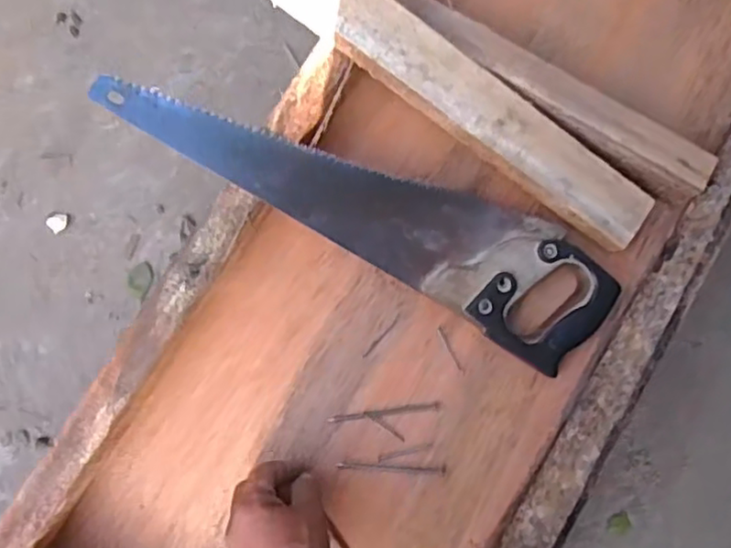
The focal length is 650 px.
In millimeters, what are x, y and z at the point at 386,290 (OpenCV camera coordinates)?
(20, 16, 630)

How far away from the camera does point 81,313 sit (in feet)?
3.60

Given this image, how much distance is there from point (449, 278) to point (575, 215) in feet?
0.45

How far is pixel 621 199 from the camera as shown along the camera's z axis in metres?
0.61

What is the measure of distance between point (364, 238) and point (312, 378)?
0.14 meters

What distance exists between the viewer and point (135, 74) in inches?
47.45

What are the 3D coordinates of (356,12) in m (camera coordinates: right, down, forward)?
(-0.008, -0.230, 0.571)

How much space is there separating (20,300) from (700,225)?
1.02 metres

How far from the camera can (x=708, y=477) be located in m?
1.06

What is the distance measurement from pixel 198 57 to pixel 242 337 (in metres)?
0.76

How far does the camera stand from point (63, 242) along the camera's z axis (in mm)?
1117

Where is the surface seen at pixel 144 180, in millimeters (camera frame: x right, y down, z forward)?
(-386, -164, 1143)

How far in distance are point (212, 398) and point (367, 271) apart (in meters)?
0.19

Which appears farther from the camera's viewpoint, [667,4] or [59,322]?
[59,322]

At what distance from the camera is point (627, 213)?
0.61m

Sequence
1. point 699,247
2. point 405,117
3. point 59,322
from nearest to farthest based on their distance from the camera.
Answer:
1. point 699,247
2. point 405,117
3. point 59,322

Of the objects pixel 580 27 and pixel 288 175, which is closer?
pixel 288 175

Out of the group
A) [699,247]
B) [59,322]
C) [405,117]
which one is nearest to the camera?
[699,247]

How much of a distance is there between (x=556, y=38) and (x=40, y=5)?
3.280 ft

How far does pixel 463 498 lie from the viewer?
0.60 m

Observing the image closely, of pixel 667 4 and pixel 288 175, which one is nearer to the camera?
pixel 288 175

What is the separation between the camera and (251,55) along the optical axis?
1.17m

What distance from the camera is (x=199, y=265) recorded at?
0.57 m
